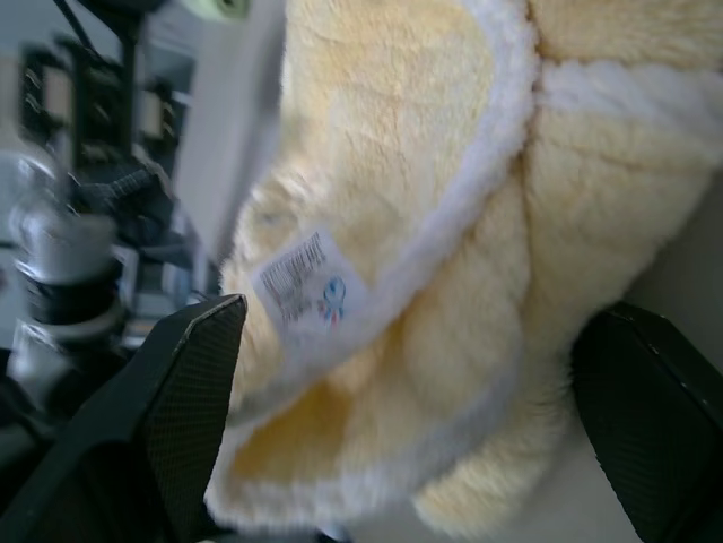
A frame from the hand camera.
Operator: How far is point (558, 370) from me, looking through this camera in cm? Roughly is fine.
Robot: 8
Operator: Of the small care label located at (302, 279) and point (447, 154), which one is farther from the camera?
Robot: small care label located at (302, 279)
Operator: how far away is point (547, 276) from the camera in this shot
Report lengths in cm. Roughly is fine.
Robot: 7
Operator: Let me know the depth of point (433, 354). Report lengths in cm. Roughly is fine.
Robot: 7
Operator: For this image, determine the depth of point (88, 412). Report lengths in cm. Roughly is fine.
Robot: 6
Operator: Say the depth of point (573, 317). Report lengths in cm. Roughly is fine.
Robot: 7
